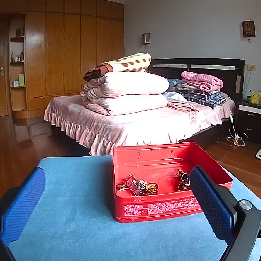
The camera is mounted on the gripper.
Looking at this photo, is the surface at column 205, row 76 or the blue-covered table located at column 73, row 244 farther from where the picture was taken? the surface at column 205, row 76
Give me the range from the camera to the surface at column 90, row 15. That's 3.178 m.
What's the camera's distance to the red tin box located at column 157, row 211? Roughly 0.312 m from the viewpoint.
